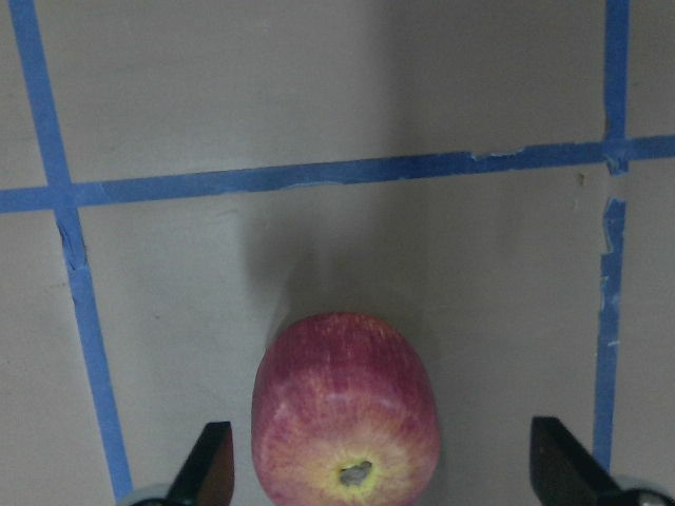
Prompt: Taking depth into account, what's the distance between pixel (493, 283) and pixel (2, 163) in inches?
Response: 8.5

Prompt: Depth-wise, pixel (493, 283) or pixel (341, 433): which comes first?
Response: pixel (341, 433)

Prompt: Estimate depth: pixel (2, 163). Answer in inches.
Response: 7.9

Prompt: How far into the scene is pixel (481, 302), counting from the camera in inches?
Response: 8.8

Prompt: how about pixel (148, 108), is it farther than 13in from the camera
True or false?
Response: false

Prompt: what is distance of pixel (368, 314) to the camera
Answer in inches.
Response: 8.7

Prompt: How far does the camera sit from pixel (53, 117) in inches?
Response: 7.8

